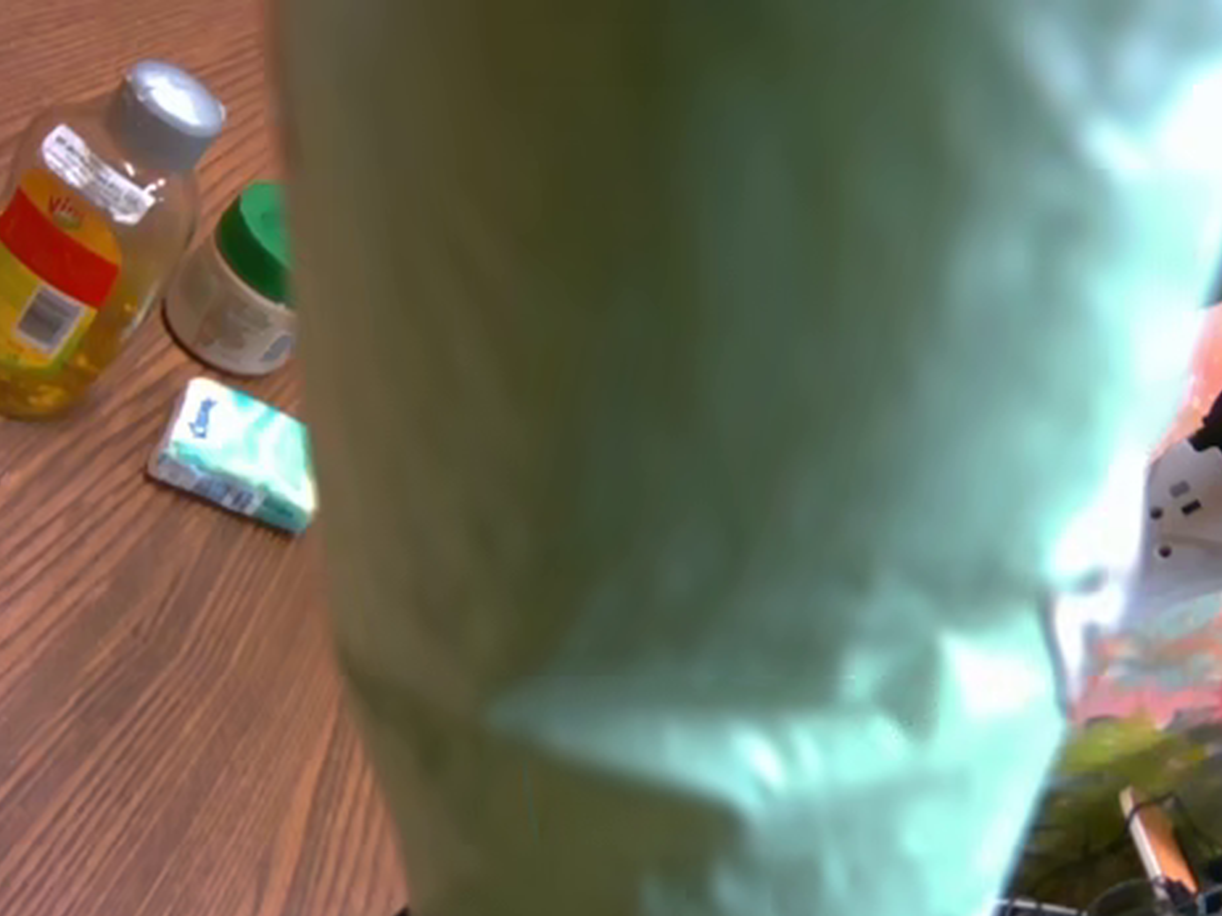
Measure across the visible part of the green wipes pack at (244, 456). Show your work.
Actual size ~ 5.3 cm
Edge pixels: (224, 505), (266, 405)
Size in pixels = sqrt((266 - 224)**2 + (505 - 405)**2) = 108 px
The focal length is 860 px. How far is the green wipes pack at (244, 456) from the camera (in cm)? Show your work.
Depth = focal length * actual size / size in pixels = 860 * 5.3 / 108 = 42.2 cm
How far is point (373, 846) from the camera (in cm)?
37.5
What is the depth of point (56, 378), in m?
0.349
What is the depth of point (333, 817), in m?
0.369
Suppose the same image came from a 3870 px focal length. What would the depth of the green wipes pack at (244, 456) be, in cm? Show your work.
Depth = focal length * actual size / size in pixels = 3870 * 5.3 / 108 = 189.9 cm
